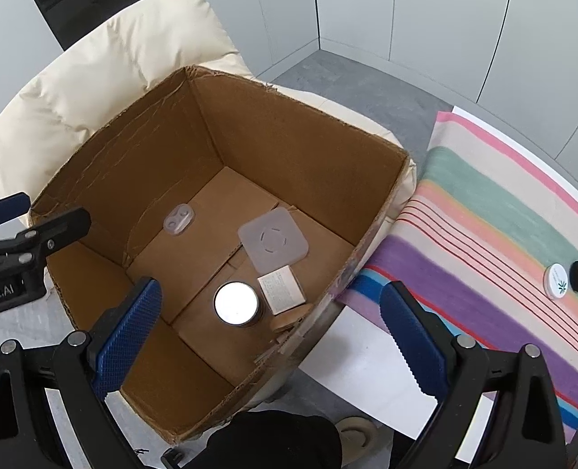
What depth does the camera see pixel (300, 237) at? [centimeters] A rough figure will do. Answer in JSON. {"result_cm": 38}
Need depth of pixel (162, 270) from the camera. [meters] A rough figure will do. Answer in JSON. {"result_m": 0.41}
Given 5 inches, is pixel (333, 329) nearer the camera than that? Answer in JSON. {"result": false}
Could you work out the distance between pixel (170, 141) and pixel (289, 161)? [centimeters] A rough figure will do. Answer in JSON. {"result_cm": 18}
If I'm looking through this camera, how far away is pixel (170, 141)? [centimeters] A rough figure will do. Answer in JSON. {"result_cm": 35}
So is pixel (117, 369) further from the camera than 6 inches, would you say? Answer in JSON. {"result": false}
